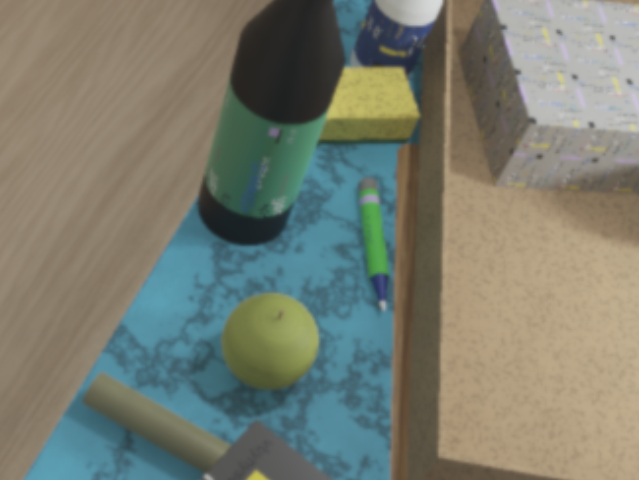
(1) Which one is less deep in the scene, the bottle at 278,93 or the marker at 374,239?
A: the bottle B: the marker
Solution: A: the bottle
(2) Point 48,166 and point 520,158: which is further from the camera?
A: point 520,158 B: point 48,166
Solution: B: point 48,166
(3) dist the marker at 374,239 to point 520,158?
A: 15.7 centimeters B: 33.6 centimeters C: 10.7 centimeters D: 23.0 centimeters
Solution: A: 15.7 centimeters
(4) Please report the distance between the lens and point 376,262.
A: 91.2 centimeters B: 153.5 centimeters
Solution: A: 91.2 centimeters
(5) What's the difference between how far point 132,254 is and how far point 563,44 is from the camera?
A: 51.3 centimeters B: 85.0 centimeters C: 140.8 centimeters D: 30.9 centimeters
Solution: B: 85.0 centimeters
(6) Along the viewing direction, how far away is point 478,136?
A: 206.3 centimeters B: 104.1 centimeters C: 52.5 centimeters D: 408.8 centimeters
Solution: B: 104.1 centimeters
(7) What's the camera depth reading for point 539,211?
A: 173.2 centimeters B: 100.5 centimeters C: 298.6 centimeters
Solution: B: 100.5 centimeters
